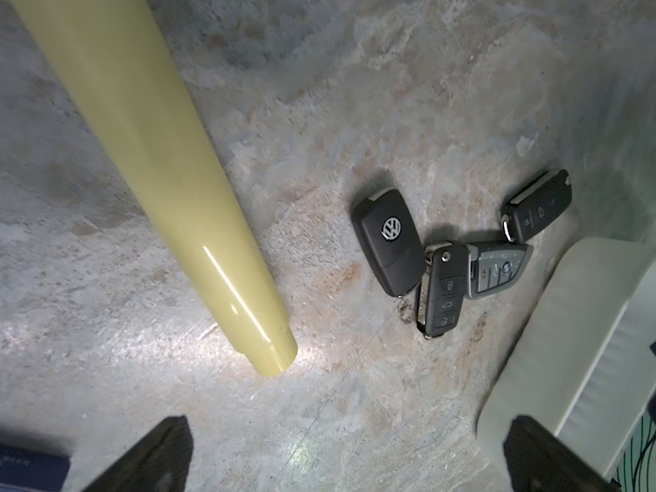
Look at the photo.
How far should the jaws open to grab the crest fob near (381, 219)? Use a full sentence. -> To grasp the crest fob near (381, 219), the gripper must open about 0.034 meters.
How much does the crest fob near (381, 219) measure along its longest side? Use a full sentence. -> Tip to tip, the crest fob near (381, 219) measures about 0.063 meters.
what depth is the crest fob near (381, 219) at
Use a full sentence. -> The depth of the crest fob near (381, 219) is 0.179 meters.
